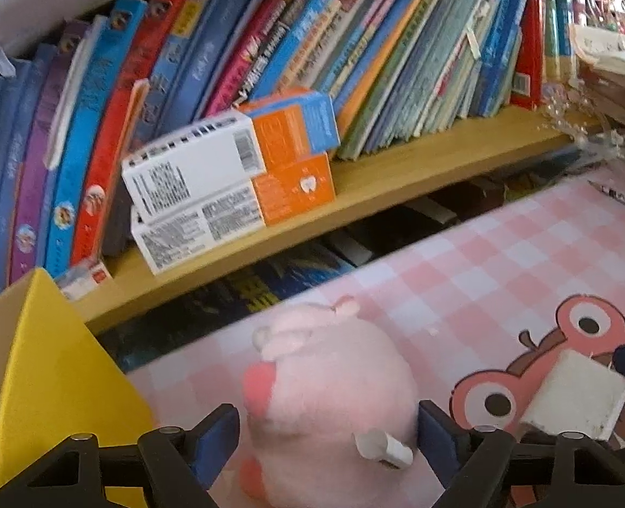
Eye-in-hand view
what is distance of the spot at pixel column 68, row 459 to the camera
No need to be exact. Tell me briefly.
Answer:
7 centimetres or so.
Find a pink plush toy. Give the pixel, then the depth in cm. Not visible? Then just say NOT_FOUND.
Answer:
column 326, row 400, 11 centimetres
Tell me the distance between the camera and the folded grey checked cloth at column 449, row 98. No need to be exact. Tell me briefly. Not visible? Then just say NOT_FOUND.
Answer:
NOT_FOUND
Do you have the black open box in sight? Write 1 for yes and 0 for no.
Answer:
0
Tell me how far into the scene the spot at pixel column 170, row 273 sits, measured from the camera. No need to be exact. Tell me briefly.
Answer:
That's 27 centimetres.
